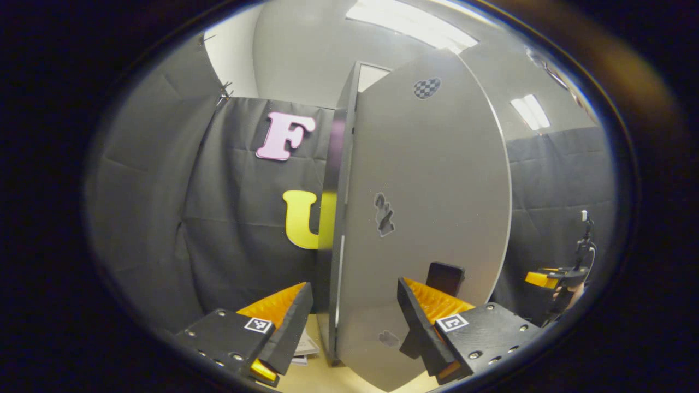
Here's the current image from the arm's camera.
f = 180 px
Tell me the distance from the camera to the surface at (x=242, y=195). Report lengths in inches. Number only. 29.2
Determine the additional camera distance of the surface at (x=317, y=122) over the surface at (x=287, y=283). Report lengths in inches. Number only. 6.9
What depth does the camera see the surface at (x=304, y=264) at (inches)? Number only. 31.6
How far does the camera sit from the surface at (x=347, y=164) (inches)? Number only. 12.9
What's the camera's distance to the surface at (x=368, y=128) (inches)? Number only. 12.2
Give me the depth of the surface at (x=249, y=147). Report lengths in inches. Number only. 30.6
